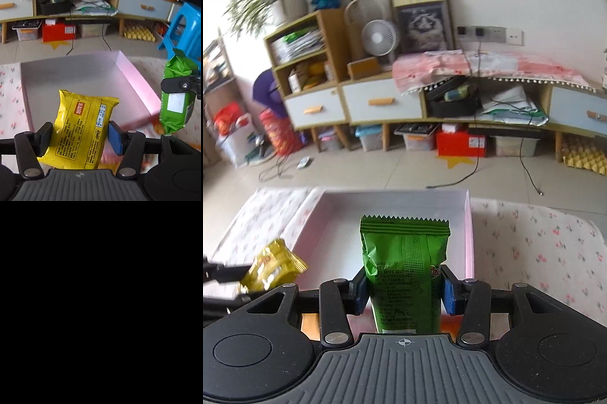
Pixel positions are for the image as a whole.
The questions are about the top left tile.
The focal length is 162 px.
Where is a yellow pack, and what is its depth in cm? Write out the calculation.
Position in the image: (81, 131)
Endpoints: (54, 122), (105, 138)
Size in pixels = sqrt((105 - 54)^2 + (138 - 122)^2) = 53 px
True size ≈ 4.7 cm
Distance from the camera = focal length * true size / size in pixels = 162 * 4.7 / 53 = 14.4 cm
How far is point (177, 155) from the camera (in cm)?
6.4
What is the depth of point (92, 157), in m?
0.127
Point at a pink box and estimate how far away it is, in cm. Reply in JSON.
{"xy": [137, 83], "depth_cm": 35.4}
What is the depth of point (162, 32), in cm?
128.8
